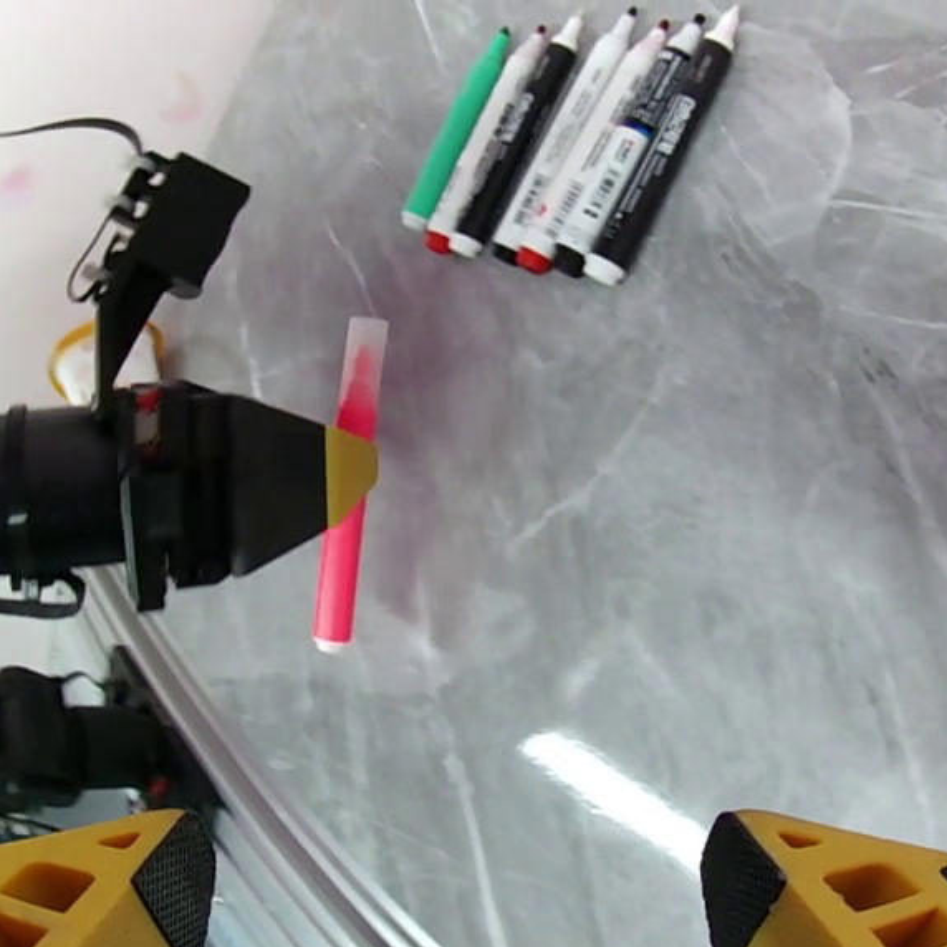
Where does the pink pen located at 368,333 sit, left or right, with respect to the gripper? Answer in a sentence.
The pink pen located at 368,333 lies to the gripper's left.

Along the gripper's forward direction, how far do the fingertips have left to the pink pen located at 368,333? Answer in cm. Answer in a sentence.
Projected onto the approach axis, the distance from the fingertips to the pink pen located at 368,333 comes to 21.2 centimeters.

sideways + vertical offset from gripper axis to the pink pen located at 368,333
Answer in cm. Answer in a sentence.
To center the pink pen located at 368,333 on the tool axis, the gripper moves 3.5 centimeters left and 2.2 centimeters up.

